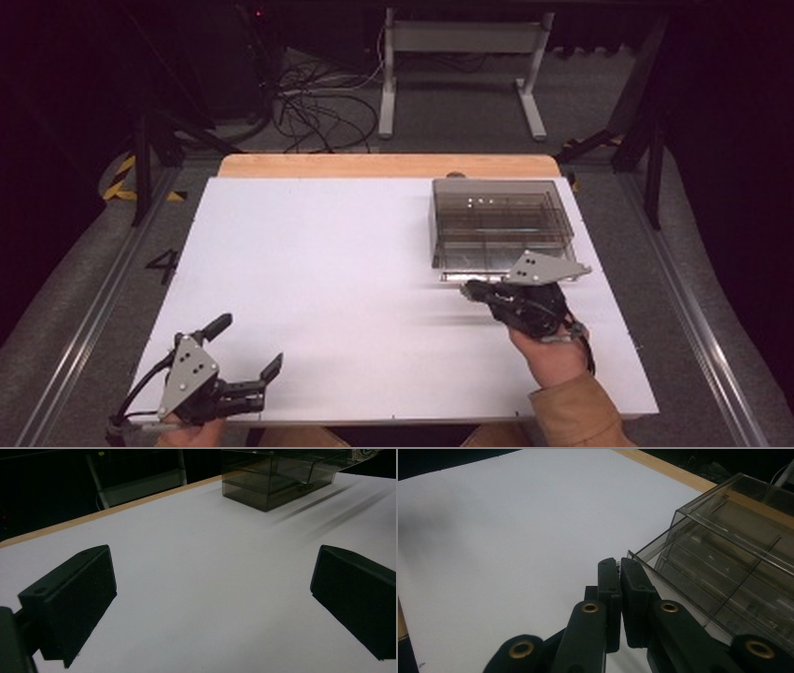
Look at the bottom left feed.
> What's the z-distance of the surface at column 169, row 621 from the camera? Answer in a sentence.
The range from the camera to the surface at column 169, row 621 is 8.4 inches.
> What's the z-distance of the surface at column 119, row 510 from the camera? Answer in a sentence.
The range from the camera to the surface at column 119, row 510 is 19.6 inches.
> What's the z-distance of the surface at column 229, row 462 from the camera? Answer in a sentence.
The range from the camera to the surface at column 229, row 462 is 16.6 inches.
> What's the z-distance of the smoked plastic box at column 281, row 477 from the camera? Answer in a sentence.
The range from the camera to the smoked plastic box at column 281, row 477 is 14.5 inches.
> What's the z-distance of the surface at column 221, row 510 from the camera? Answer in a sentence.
The range from the camera to the surface at column 221, row 510 is 16.7 inches.
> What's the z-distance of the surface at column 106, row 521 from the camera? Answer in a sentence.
The range from the camera to the surface at column 106, row 521 is 17.3 inches.
